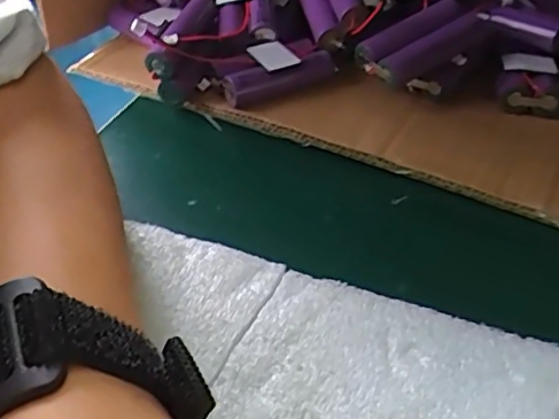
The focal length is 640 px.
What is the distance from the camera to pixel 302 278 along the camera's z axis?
0.855ft

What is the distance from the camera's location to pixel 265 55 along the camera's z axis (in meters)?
0.368

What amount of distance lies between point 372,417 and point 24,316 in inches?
4.62

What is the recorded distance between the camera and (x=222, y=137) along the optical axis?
356mm

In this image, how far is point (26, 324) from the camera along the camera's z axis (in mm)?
151

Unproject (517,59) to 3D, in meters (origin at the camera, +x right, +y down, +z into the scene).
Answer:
(0.140, -0.088, 0.375)

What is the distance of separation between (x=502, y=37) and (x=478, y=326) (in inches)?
8.72

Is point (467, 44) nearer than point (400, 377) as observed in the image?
No

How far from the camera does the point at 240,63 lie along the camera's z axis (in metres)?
0.365

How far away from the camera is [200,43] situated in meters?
0.360

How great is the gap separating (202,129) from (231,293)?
13.7cm

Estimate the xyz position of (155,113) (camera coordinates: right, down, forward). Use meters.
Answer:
(-0.072, -0.056, 0.373)

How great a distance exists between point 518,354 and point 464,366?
2.3 cm

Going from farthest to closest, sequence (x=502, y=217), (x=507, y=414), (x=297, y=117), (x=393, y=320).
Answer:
1. (x=297, y=117)
2. (x=502, y=217)
3. (x=393, y=320)
4. (x=507, y=414)

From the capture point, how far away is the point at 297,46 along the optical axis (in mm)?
380

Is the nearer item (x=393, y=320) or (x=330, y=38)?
(x=393, y=320)

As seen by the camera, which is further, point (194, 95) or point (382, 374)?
point (194, 95)

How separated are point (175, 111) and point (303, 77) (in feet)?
0.252

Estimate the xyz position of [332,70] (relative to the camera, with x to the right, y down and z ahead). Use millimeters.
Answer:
(32, -83, 381)

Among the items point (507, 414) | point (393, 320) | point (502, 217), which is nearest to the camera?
point (507, 414)

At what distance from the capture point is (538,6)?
39.0cm

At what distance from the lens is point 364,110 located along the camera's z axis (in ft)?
1.161

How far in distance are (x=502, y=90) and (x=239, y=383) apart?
0.787 feet
